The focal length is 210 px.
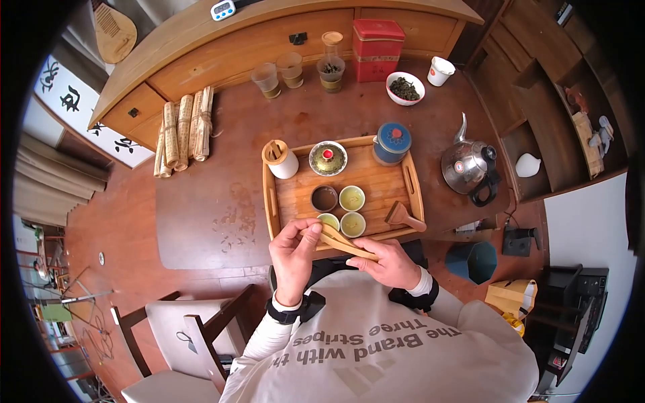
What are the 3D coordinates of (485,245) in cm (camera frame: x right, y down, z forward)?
(84.1, 22.2, 84.0)

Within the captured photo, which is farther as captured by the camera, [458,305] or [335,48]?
[335,48]

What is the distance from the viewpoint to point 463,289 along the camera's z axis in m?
1.08

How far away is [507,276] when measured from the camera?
919 mm

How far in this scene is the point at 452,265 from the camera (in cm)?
108.3

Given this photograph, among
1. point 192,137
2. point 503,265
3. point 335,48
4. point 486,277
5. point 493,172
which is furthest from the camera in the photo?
point 503,265

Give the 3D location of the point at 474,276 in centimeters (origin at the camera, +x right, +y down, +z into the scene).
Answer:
(75.8, 37.2, 81.2)

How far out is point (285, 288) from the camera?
29.7cm

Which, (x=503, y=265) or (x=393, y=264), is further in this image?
(x=503, y=265)

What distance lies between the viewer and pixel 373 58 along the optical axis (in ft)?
1.48

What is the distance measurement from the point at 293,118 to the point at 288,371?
1.876ft

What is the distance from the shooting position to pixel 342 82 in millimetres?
561

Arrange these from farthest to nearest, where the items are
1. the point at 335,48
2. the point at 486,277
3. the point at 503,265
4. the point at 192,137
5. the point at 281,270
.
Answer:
1. the point at 503,265
2. the point at 486,277
3. the point at 192,137
4. the point at 335,48
5. the point at 281,270

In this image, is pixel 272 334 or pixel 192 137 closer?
pixel 272 334

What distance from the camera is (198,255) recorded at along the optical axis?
0.51 metres

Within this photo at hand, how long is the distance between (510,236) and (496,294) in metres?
0.46

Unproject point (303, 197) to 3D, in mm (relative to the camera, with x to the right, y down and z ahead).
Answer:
(-56, -14, 498)

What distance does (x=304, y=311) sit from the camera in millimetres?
348

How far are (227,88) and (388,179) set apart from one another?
604mm

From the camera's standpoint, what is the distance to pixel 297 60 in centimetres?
46.3

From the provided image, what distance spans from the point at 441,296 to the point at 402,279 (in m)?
0.11

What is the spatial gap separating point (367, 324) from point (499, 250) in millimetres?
1379

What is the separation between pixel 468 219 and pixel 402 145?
318 mm
